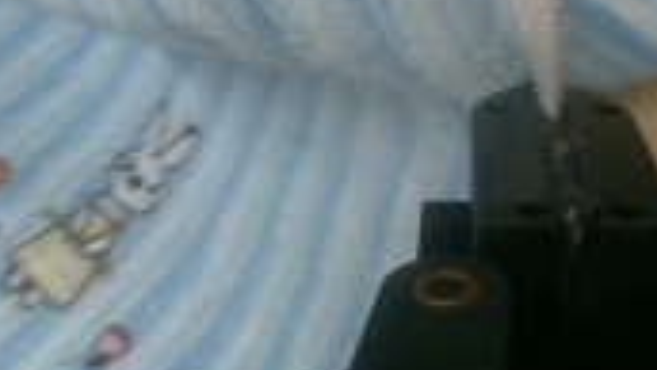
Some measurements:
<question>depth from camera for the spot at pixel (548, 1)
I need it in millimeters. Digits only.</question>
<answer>105</answer>
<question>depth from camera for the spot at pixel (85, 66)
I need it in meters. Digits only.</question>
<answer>0.248</answer>
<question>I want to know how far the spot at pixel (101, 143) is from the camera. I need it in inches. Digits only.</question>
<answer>9.3</answer>
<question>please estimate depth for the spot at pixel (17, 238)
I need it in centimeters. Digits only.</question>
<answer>23.0</answer>
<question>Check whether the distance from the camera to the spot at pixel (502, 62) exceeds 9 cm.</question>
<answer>Yes</answer>
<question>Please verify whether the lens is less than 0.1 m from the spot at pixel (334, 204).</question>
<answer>No</answer>
